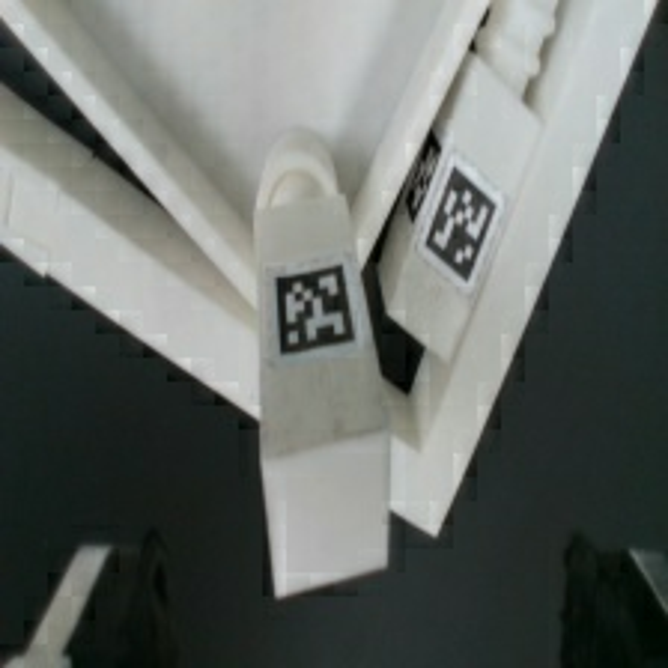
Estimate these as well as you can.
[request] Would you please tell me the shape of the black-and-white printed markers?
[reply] They are square.
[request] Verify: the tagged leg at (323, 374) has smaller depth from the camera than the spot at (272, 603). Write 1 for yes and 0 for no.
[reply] 1
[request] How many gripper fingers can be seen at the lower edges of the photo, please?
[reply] Two.
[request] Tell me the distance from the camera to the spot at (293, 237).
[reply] 145 millimeters
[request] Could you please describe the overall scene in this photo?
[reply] Several white parts, which look like pieces of furniture to be assembled, rest on a dark surface. Some of the parts carry black-and-white square markers, and one marked piece lies near a rounded feature at the corner of a white panel. Parts of what look like gripper fingers are blurred at the lower left and lower right edges.
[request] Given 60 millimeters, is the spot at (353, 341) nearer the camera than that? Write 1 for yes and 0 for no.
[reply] 0
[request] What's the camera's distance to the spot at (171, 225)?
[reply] 190 millimeters
